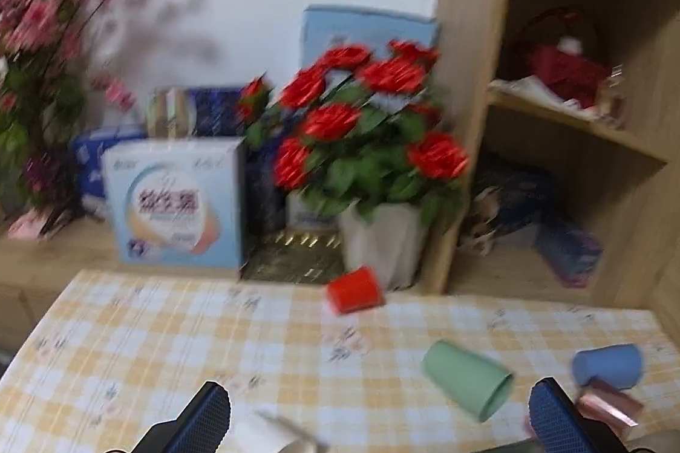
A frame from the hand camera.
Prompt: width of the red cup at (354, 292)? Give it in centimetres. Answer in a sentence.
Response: For the red cup at (354, 292), the width is 7.8cm.

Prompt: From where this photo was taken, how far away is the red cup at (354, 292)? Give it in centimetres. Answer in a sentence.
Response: In camera coordinates, the red cup at (354, 292) has a depth of 54.7cm.

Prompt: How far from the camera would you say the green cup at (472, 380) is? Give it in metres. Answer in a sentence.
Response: Relative to the camera, the green cup at (472, 380) sits at a depth of 0.405m.

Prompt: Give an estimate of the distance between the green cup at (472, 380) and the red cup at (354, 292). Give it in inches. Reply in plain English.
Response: Straight-line distance, the green cup at (472, 380) to the red cup at (354, 292): 8.7in.

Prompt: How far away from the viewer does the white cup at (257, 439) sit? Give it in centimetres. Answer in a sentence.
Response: Relative to the camera, the white cup at (257, 439) sits at a depth of 30.5cm.

